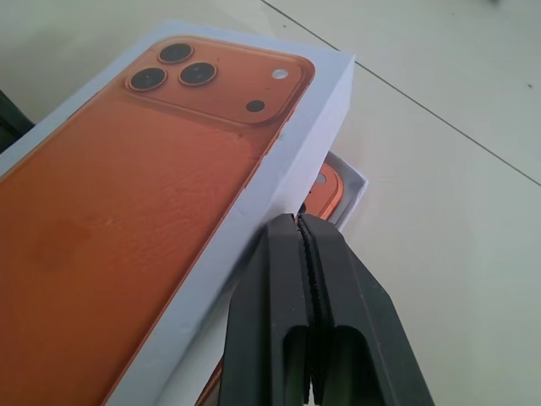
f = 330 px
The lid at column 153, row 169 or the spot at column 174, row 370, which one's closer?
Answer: The spot at column 174, row 370
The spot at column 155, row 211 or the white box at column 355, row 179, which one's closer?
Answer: The spot at column 155, row 211
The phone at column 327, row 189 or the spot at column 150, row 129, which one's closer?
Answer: The spot at column 150, row 129
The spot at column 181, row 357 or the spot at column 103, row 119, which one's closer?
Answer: The spot at column 181, row 357
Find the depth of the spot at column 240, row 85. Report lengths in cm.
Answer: About 11.9 centimetres
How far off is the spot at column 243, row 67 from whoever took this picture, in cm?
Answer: About 12.5 centimetres
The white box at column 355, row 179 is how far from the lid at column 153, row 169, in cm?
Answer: About 12.0 centimetres
